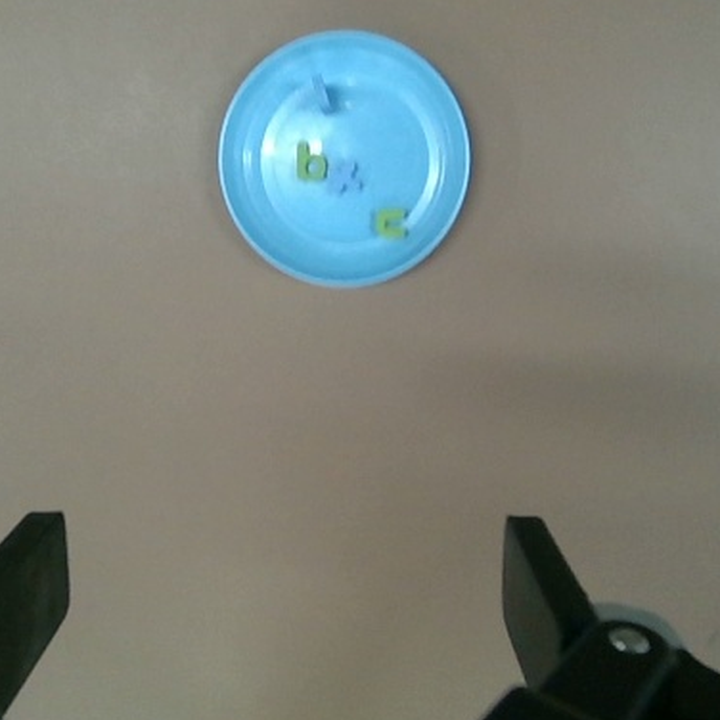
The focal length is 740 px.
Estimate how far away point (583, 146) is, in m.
0.601
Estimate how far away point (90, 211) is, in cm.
63.2
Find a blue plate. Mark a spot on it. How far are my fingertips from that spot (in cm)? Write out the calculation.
Where the fingertips would meet: pixel (285, 558), depth ≈ 16.4 cm
Blue plate: pixel (345, 144), depth ≈ 60.8 cm
Ahead = object depth − fingertip depth = 60.8 − 16.4 = 44.4 cm
Right of the fingertips ≈ 2.2 cm
Down from the fingertips ≈ -17.2 cm
Total distance = √(ahead² + right² + down²) = √(44.4² + 2.2² + (-17.2)²) = 47.7 cm
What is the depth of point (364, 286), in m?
0.625
